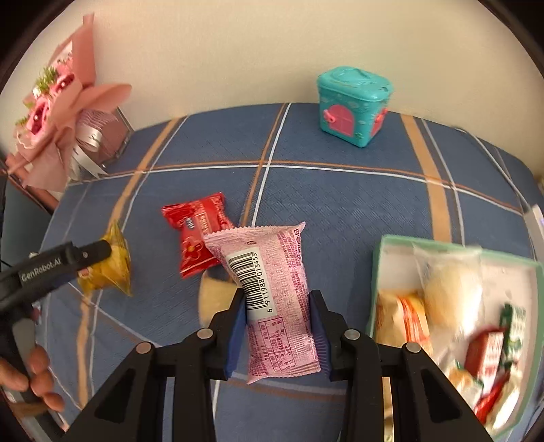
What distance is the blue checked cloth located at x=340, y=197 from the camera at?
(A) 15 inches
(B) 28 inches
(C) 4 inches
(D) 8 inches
D

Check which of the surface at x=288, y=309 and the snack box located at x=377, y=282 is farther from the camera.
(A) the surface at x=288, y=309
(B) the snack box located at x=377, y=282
B

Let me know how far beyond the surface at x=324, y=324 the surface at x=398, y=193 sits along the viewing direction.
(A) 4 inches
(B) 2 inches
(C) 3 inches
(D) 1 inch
A

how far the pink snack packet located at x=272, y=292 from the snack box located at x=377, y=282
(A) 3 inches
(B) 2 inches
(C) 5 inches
A

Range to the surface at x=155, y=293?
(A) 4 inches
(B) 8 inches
B

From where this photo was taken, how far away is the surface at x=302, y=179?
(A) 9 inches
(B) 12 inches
A

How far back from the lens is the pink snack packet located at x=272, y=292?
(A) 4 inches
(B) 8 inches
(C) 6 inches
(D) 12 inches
A

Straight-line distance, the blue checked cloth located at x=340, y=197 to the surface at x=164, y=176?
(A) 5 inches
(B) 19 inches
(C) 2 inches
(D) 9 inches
D

